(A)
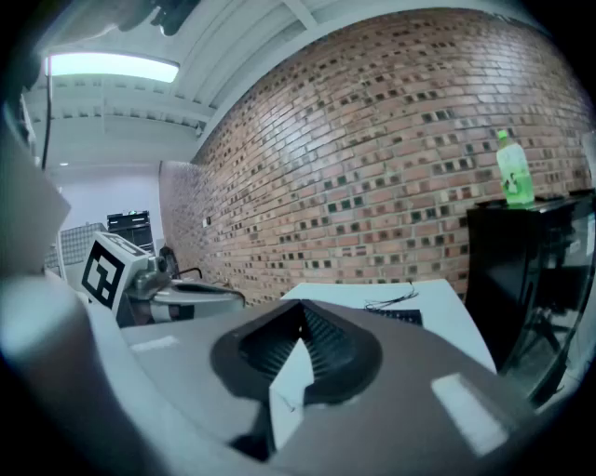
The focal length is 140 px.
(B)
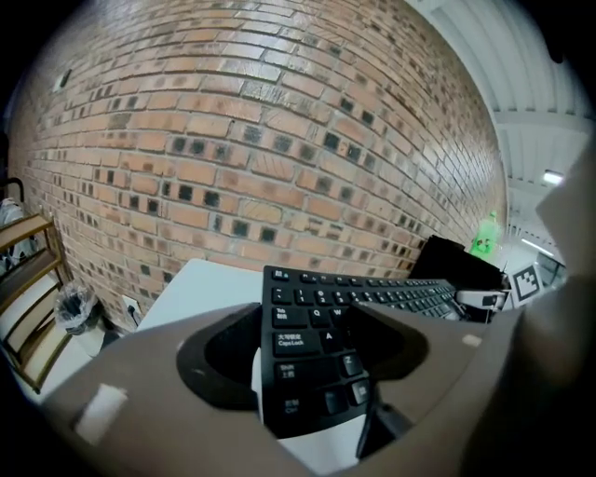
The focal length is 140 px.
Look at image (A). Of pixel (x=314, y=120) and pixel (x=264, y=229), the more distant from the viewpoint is pixel (x=264, y=229).
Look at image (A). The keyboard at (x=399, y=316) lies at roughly 342 mm from the camera.
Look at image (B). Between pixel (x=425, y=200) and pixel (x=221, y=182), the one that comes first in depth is pixel (x=221, y=182).
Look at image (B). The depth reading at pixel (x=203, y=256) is 366 mm.
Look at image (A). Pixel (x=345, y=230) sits 682 mm from the camera.
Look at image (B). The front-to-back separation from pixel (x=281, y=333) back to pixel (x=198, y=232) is 253 mm.
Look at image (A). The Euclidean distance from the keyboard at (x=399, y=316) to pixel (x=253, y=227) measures 1044 mm.
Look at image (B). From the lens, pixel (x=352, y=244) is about 459 mm away.
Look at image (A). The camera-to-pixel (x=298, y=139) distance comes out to 739 mm.
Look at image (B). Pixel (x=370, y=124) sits 325 mm from the camera.
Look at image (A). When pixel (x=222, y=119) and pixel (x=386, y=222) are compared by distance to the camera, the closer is pixel (x=386, y=222).
